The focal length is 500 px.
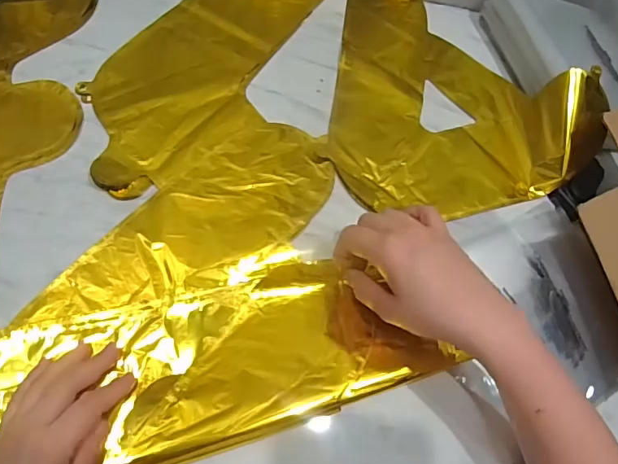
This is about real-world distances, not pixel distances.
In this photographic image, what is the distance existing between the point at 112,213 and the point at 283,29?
11.43 inches

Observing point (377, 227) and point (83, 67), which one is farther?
point (83, 67)

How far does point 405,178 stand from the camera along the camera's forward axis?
1.599 feet

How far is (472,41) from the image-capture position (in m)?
0.616

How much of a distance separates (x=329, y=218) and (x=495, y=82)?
312 mm

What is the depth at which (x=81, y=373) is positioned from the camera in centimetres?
32.4

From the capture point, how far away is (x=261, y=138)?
0.466 meters

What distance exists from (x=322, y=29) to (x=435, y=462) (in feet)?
1.541

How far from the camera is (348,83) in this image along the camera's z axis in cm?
52.3

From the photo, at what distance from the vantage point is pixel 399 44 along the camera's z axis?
0.581m

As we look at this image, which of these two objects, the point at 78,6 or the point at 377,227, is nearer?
the point at 377,227

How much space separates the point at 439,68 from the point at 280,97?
21.4 cm

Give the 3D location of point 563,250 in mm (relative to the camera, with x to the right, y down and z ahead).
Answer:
(279, 15, 499)

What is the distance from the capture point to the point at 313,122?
0.489 meters

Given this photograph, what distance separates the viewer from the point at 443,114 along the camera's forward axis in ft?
1.763

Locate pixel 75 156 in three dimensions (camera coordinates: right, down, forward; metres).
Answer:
(-0.208, -0.072, 0.412)

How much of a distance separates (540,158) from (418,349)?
28.0 cm

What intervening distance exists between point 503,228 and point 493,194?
1.54 inches

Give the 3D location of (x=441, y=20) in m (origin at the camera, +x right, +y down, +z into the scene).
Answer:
(0.176, -0.289, 0.620)

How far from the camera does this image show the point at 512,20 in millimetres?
576
